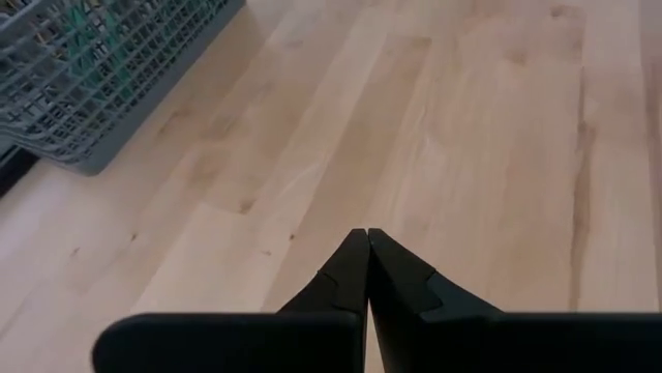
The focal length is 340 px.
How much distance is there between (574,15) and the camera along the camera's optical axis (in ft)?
1.15

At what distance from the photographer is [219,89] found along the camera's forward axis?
36.2 centimetres

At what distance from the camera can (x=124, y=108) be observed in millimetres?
332

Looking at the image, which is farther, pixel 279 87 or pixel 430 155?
pixel 279 87

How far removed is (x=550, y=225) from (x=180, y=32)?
15.82 inches

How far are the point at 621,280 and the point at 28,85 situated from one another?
17.35 inches

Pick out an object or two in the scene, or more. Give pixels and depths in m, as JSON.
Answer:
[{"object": "caddy", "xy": [93, 72], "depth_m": 0.295}]

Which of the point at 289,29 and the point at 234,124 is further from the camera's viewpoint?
the point at 289,29

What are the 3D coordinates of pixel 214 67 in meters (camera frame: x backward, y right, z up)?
(-0.384, -0.137, 0.140)

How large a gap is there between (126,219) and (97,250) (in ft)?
0.11

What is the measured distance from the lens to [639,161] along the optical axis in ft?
0.83

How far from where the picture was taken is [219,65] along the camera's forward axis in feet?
1.26

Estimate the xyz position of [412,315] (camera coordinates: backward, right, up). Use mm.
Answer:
(-60, 14, -23)

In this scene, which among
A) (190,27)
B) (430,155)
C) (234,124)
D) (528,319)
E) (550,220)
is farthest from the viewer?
(190,27)

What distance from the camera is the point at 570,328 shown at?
0.114ft

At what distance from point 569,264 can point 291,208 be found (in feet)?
0.65

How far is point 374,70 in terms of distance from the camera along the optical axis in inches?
13.52

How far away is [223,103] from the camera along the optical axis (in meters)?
0.35
